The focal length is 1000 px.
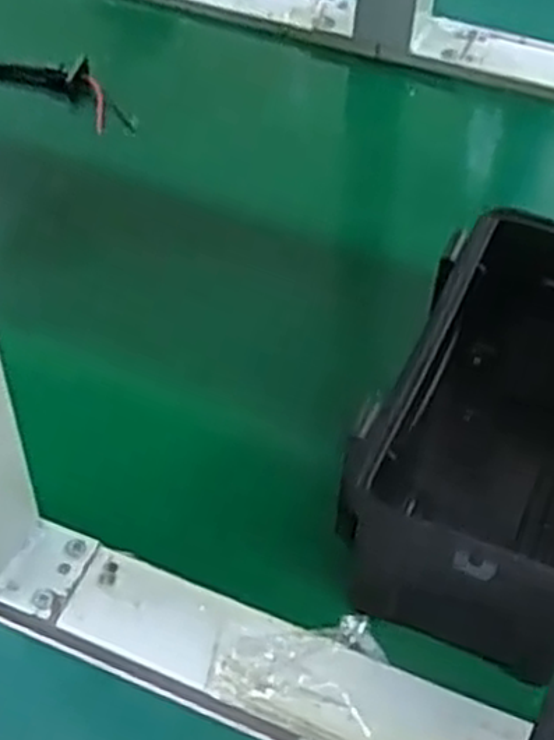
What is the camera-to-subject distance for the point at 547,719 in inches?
10.97

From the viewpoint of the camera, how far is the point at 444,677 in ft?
1.25

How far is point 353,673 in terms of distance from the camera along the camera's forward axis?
1.207ft

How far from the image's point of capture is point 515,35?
666 mm

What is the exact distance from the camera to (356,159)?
0.71m

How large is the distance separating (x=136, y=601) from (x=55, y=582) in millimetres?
34

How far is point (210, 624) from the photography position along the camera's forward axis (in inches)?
14.71

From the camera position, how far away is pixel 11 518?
38.5 centimetres

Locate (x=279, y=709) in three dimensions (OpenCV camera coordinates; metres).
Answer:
(0.001, 0.125, 0.359)

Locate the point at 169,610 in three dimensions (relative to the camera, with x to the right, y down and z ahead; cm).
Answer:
(-4.2, 9.4, 38.1)

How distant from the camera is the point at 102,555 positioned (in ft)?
1.31

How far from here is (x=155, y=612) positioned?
381 millimetres

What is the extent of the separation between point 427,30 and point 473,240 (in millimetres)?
283

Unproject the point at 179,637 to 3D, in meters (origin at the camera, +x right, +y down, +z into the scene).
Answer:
(-0.037, 0.102, 0.372)
